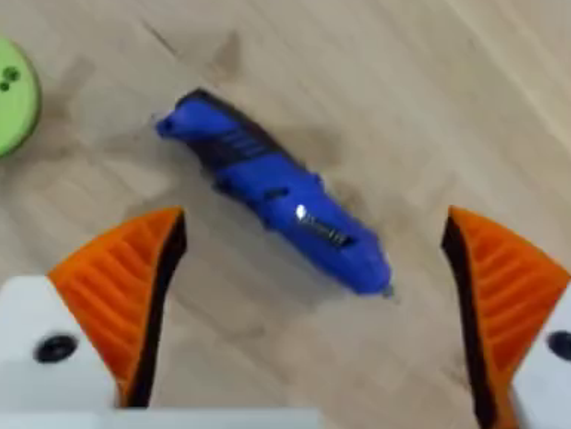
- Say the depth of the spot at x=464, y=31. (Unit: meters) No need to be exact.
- 0.44 m.
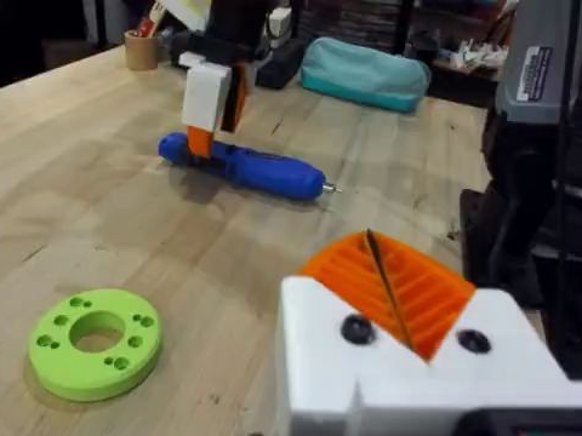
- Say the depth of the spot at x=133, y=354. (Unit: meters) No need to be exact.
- 0.29 m.
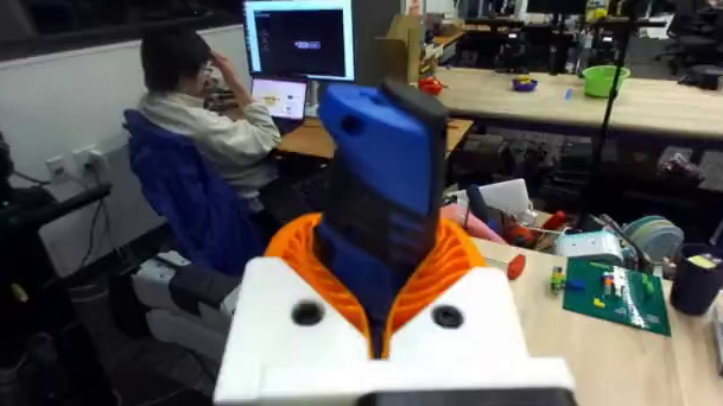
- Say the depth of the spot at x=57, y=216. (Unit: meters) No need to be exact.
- 1.11 m.
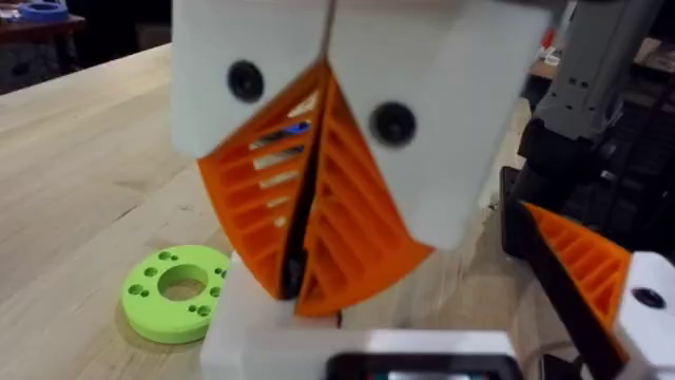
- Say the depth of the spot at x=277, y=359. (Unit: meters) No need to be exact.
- 0.10 m.
